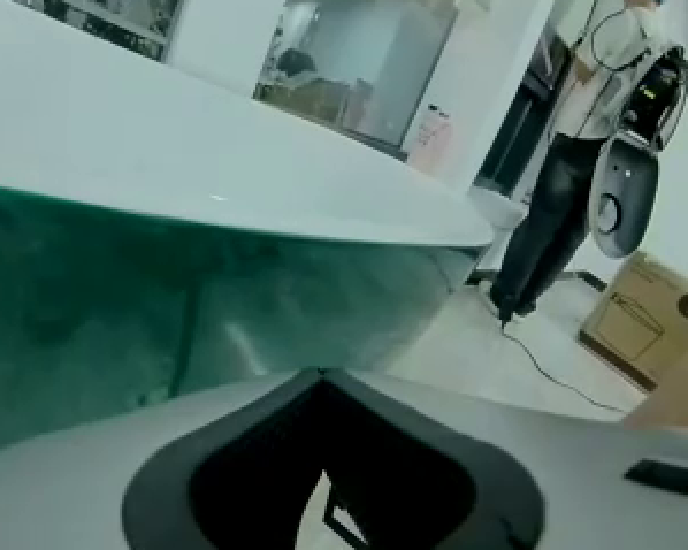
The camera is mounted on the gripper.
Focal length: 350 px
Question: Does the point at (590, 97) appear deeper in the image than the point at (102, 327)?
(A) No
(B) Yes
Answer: (B) Yes

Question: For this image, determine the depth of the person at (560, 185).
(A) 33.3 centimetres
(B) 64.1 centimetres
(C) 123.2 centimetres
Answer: (C) 123.2 centimetres

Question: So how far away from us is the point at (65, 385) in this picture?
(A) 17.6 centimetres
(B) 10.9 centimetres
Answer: (A) 17.6 centimetres

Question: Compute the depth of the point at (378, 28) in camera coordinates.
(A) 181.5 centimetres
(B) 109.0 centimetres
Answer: (B) 109.0 centimetres

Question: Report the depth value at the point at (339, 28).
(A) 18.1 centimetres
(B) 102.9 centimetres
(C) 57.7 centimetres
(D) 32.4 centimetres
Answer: (B) 102.9 centimetres

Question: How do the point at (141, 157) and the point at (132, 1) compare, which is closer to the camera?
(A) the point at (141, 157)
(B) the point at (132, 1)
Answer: (A) the point at (141, 157)

